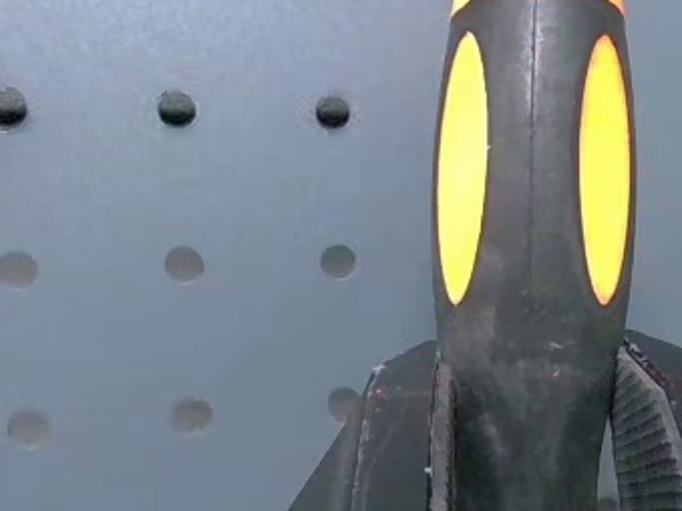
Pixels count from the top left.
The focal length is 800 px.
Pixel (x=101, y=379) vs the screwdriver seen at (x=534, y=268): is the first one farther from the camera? yes
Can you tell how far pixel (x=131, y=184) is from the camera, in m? approximately 0.155m
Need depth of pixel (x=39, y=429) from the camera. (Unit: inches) approximately 6.1in
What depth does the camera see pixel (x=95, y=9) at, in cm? approximately 15.2cm
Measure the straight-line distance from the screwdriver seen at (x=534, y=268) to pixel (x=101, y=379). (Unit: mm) approximately 99mm
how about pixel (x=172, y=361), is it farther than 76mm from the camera yes
